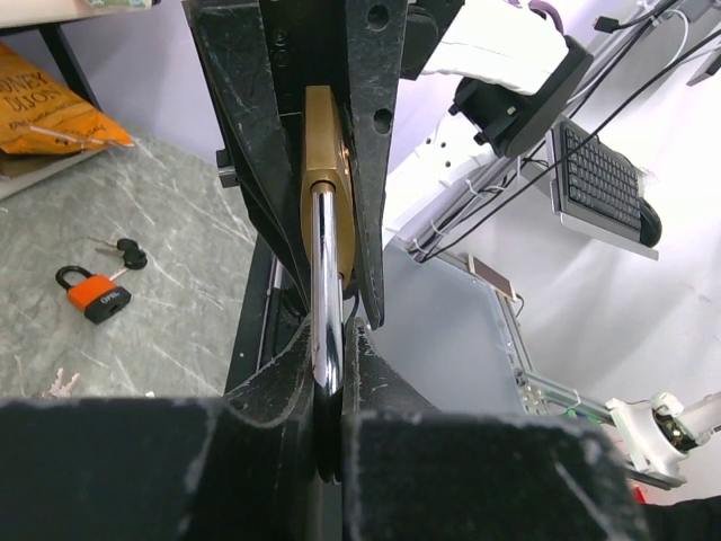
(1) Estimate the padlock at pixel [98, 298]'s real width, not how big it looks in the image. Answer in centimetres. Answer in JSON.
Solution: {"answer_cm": 4.1}
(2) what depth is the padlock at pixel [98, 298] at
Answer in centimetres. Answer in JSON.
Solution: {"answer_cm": 44.7}
